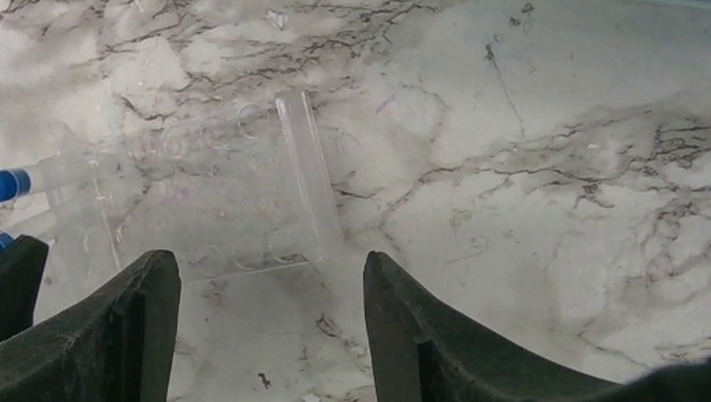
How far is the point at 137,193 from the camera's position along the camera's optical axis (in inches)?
12.20

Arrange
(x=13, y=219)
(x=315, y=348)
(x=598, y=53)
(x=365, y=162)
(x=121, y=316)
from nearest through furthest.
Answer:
(x=121, y=316) < (x=598, y=53) < (x=365, y=162) < (x=315, y=348) < (x=13, y=219)

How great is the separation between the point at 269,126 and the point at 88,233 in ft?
0.402

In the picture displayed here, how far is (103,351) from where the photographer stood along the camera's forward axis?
0.088 m

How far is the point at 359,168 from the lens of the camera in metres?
0.286

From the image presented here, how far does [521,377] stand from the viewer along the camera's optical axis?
76 mm

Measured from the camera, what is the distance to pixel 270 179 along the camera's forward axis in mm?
295

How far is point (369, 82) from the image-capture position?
0.915 feet

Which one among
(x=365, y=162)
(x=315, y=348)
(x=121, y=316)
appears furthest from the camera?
(x=315, y=348)

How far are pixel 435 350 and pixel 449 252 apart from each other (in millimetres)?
201

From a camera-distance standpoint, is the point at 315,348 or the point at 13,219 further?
the point at 13,219

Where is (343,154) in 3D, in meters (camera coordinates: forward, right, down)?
(0.286, -0.007, -0.022)

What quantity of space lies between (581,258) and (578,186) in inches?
1.26

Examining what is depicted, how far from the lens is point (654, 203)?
0.872 feet

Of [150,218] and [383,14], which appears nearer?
[383,14]

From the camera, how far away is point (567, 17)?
260mm

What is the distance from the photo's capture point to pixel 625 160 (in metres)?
0.265

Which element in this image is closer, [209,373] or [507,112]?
[507,112]

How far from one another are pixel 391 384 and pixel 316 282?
19.2 cm

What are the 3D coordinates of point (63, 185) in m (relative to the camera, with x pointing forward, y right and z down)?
(0.318, -0.162, -0.009)

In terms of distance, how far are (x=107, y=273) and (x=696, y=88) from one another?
0.295 meters

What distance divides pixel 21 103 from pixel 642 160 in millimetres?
311

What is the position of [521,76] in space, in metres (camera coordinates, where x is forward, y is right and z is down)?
(0.267, 0.071, -0.053)
